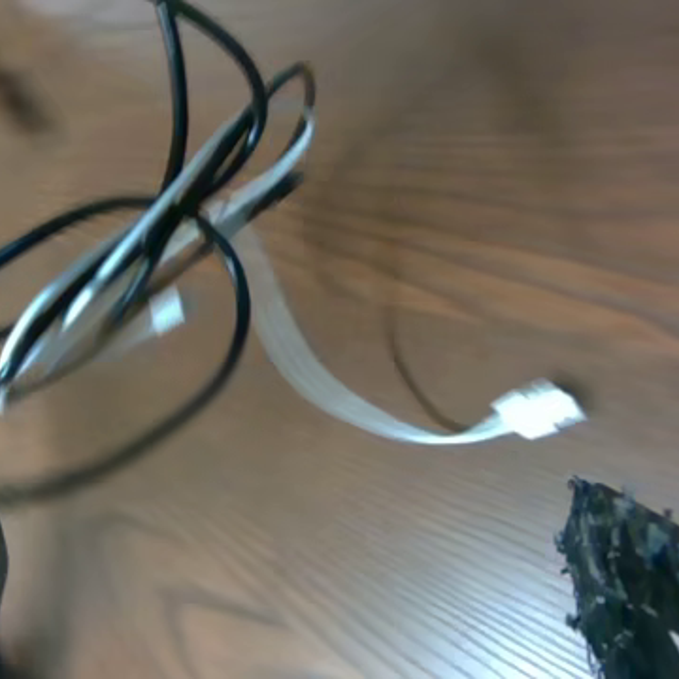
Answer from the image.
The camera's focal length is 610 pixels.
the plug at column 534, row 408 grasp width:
3 centimeters.
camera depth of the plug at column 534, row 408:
26 centimeters.
